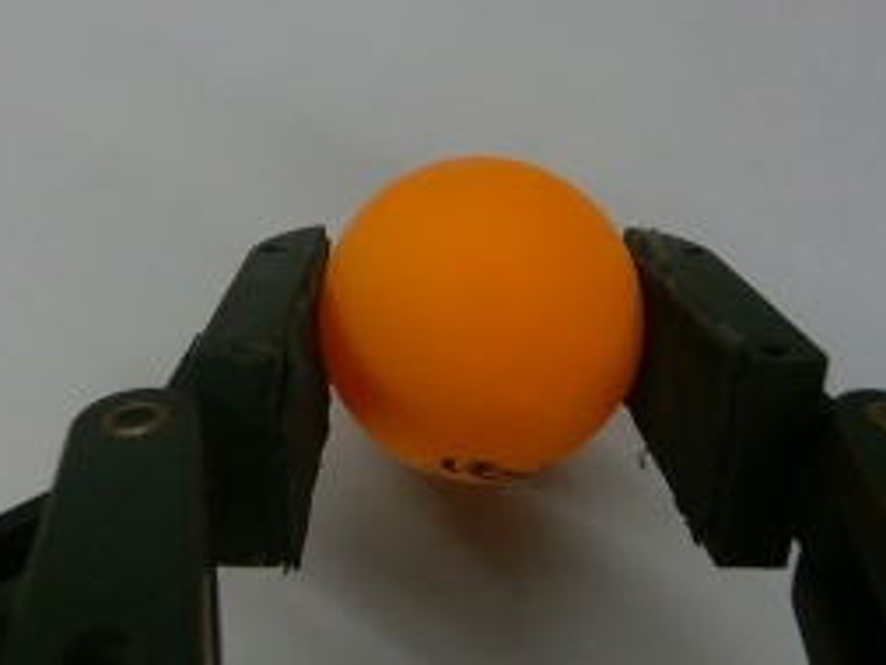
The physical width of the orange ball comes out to 3.5 cm.
